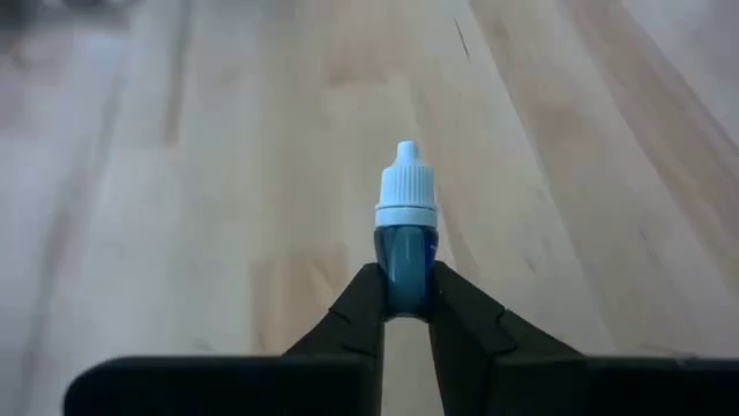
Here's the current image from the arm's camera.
### What's the z-distance of the spot at (504,149) from the camera?
It's roughly 0.169 m from the lens.

### Depth estimate for the spot at (679,38), please.
I'd estimate 0.181 m.

### What's the depth to the spot at (382,121)?
Depth: 0.186 m.

### Need depth of the spot at (524,391) from the camera.
About 0.050 m.

### The spot at (378,269) or the spot at (171,97), which one's closer?
Pretty sure it's the spot at (378,269).

### the spot at (200,207) further than 0.27 m from cam
Return a boolean.
False

